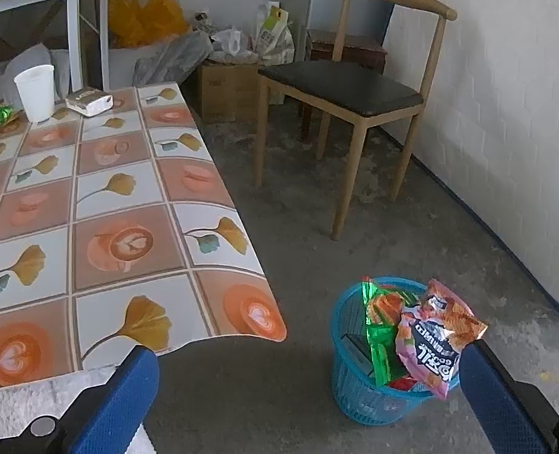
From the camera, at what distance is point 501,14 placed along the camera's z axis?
969mm

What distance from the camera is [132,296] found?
0.258 metres

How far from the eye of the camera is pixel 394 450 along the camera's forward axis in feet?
1.969

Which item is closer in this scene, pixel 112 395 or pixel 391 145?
pixel 112 395

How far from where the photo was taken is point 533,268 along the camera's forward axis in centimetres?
100.3

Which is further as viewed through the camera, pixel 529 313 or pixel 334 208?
pixel 334 208

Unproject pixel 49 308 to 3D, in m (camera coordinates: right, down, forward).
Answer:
(-0.176, 0.059, 0.239)

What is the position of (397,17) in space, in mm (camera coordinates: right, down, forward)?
(541, -1006, 1509)

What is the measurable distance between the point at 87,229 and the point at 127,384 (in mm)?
269

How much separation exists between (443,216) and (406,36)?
0.876 metres

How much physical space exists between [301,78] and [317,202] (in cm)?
42.0

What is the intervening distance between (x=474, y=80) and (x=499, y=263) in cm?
66.7

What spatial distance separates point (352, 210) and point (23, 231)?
103.1 cm

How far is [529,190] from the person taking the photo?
39.21 inches

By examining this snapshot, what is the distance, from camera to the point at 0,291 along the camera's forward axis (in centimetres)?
24.5

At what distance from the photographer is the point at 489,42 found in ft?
3.446

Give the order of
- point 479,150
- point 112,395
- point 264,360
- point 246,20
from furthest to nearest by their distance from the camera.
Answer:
point 246,20, point 479,150, point 264,360, point 112,395

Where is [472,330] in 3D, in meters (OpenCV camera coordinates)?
(0.329, 0.175, 0.558)

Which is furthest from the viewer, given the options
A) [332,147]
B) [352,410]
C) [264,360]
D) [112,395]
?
[332,147]

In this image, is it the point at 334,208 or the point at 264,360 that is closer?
the point at 264,360

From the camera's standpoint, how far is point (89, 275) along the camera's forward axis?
0.887 ft

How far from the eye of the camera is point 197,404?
660 mm

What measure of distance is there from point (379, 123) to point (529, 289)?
27.97 inches
